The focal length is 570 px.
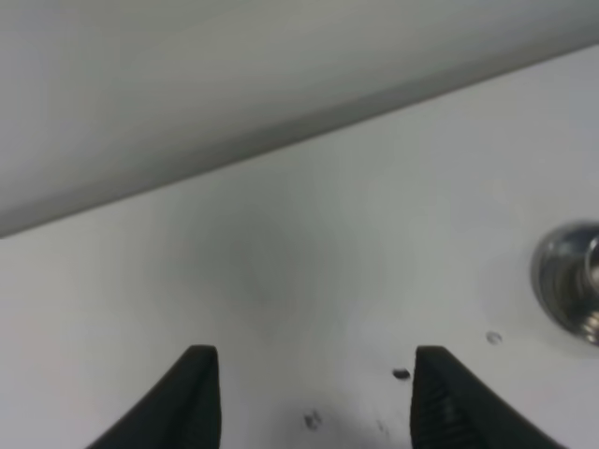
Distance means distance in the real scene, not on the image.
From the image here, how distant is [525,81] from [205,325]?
0.374 metres

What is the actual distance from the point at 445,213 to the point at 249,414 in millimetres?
228

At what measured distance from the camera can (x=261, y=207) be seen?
49.0cm

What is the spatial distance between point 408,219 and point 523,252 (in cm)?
9.5

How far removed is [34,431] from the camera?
41.2cm

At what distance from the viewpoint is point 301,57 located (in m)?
0.476

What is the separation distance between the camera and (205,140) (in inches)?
20.98

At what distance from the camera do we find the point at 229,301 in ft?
1.481

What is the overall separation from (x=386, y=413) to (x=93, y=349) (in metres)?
0.226

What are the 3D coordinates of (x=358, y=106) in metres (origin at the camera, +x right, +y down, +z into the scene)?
(0.056, -0.123, 0.578)

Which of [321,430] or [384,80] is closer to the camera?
[321,430]

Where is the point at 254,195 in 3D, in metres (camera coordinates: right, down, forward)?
(-0.044, -0.027, 0.496)

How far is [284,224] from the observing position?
48.2 cm

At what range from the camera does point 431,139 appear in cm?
51.8

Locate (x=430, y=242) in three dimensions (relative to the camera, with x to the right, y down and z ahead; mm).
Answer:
(105, 13, 470)

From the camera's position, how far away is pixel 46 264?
1.549 feet

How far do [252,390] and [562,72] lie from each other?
41.3cm

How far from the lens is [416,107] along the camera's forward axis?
53.6cm

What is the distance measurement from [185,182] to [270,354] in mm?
174
